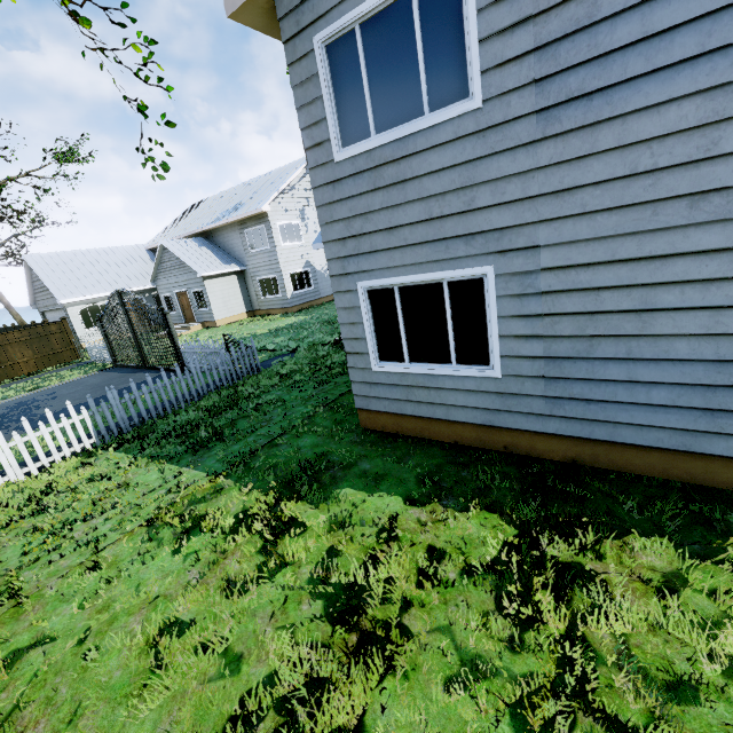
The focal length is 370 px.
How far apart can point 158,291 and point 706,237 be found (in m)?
29.4

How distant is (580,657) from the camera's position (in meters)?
2.60

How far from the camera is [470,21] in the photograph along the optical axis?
359cm

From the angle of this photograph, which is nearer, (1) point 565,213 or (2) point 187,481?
(1) point 565,213

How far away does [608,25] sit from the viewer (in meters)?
3.07

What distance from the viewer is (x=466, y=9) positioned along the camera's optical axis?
141 inches

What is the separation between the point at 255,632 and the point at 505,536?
8.24 ft

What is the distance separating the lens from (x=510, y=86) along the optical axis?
358 cm

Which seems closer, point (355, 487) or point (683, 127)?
point (683, 127)

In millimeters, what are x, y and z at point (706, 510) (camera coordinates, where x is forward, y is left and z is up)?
(3537, -3277, -1387)

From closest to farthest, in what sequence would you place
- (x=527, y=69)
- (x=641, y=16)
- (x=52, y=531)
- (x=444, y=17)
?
(x=641, y=16) → (x=527, y=69) → (x=444, y=17) → (x=52, y=531)

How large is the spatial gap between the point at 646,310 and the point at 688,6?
2.36m

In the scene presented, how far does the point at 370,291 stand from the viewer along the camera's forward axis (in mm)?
5414

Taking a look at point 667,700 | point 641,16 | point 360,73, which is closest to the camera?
point 667,700

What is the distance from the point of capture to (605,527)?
3533mm

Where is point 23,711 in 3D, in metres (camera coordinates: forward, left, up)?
(2.92, 2.73, -2.75)

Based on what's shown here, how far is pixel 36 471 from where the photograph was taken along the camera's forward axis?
24.0 feet

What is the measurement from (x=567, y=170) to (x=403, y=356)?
295 centimetres

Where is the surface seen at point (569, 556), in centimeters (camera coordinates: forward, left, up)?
(332, -184, -172)

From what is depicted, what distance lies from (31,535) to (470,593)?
6.06 m

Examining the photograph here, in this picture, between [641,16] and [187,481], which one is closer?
[641,16]

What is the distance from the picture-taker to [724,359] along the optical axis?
338cm

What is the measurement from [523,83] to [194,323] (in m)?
25.0
